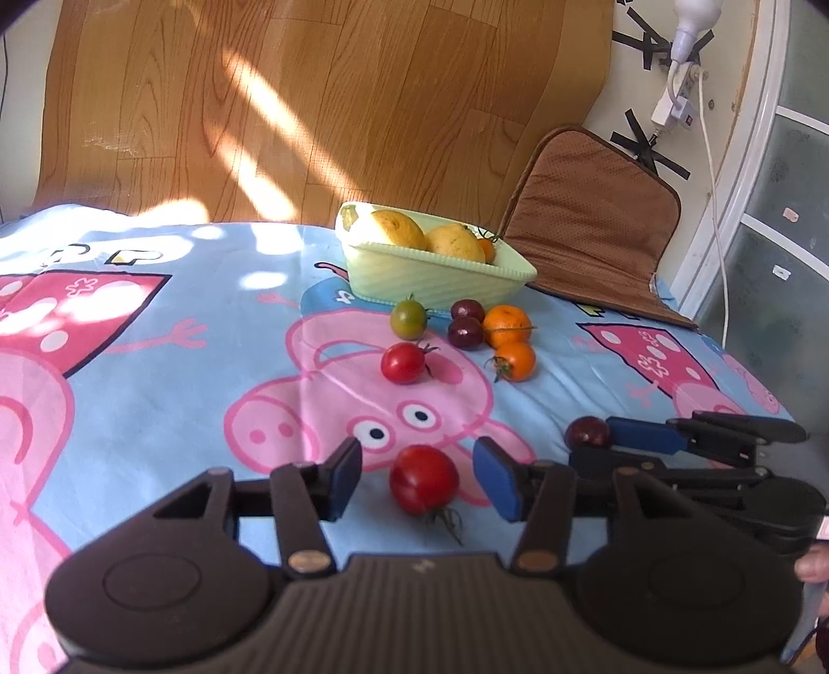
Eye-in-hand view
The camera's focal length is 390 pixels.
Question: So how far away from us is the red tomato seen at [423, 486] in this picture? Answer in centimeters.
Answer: 14.5 centimeters

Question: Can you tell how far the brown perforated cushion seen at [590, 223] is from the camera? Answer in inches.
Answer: 22.1 inches

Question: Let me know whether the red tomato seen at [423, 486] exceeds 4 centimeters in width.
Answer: No

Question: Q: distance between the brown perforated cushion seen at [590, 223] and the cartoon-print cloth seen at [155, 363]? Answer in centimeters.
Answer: 61.2 centimeters

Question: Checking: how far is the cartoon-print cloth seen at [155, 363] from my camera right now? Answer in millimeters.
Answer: 184 millimeters

